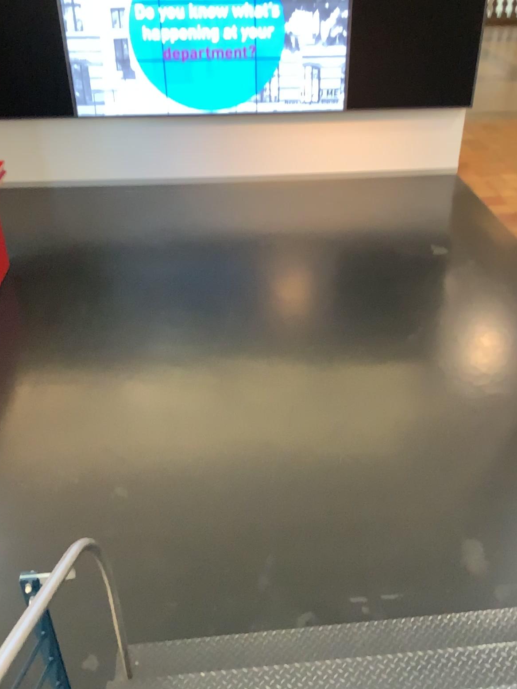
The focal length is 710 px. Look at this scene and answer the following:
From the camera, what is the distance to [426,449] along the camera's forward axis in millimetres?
4584

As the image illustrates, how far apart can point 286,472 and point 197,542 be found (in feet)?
2.52

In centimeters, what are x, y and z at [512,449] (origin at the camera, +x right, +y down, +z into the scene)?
(166, 69, 457)

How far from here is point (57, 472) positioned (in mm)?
4423

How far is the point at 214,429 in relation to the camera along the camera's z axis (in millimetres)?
4802

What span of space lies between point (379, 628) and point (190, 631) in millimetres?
901

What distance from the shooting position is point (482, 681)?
2.80 m

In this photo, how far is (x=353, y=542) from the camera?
3.95 m

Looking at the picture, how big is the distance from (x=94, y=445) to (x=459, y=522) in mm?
2341

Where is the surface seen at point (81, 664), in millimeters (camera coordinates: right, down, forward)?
(-803, 1453, 3218)

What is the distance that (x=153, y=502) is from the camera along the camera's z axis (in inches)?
166

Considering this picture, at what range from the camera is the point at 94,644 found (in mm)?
3356

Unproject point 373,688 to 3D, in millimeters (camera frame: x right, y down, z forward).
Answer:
(459, 1377, 2816)

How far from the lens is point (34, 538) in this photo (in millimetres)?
3957

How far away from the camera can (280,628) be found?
339 centimetres
